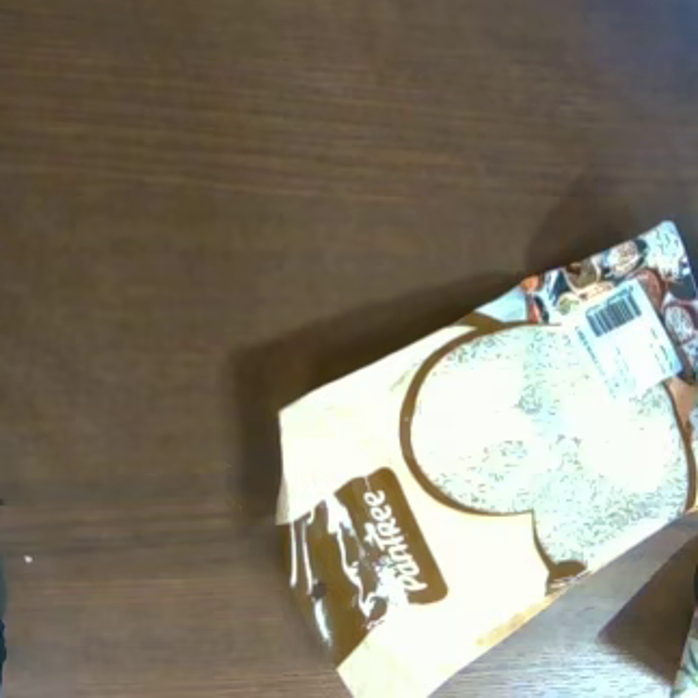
The off-center distance of the barcode label near (x=619, y=310) from the gripper centerline is 0.13 meters right.
The forward distance from the fingertips along the tool axis to the barcode label near (x=619, y=310) is 0.23 meters.
